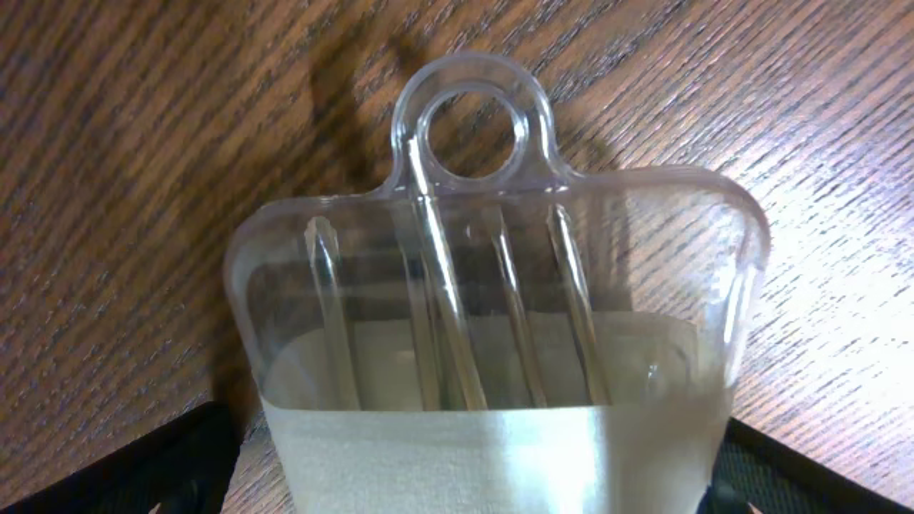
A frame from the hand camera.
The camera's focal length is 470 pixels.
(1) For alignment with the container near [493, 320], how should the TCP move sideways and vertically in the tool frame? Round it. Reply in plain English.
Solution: Along its own axes, the gripper should go toward the container by 1 centimeter right and 3 centimeters up.
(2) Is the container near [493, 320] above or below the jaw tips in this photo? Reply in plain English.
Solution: The container near [493, 320] appears above the jaw tips in the photo.
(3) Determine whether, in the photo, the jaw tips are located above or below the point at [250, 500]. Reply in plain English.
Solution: The jaw tips appear above the point at [250, 500] in the photo.
